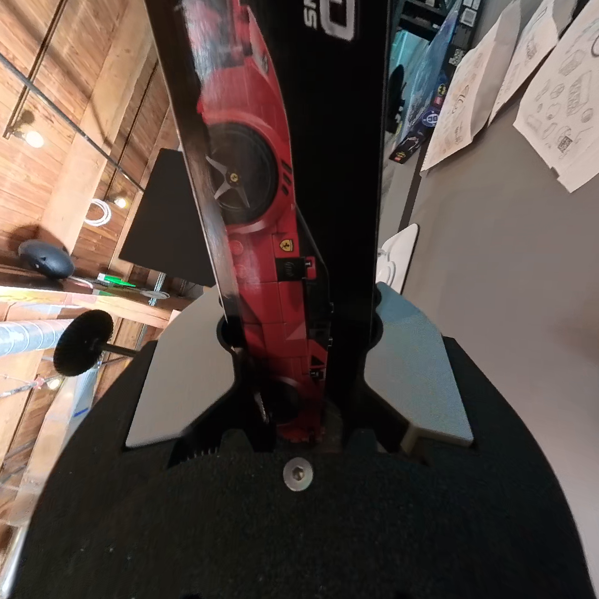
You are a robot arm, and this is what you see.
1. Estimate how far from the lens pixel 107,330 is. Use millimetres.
roughly 1616 mm
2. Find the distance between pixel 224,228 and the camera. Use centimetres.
roughly 7.7 cm
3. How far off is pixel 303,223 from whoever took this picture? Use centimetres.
roughly 7.5 cm
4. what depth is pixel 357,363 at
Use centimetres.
roughly 9.9 cm
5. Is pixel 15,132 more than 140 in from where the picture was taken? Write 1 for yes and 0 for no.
0
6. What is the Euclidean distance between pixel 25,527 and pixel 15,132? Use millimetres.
roughly 3876 mm
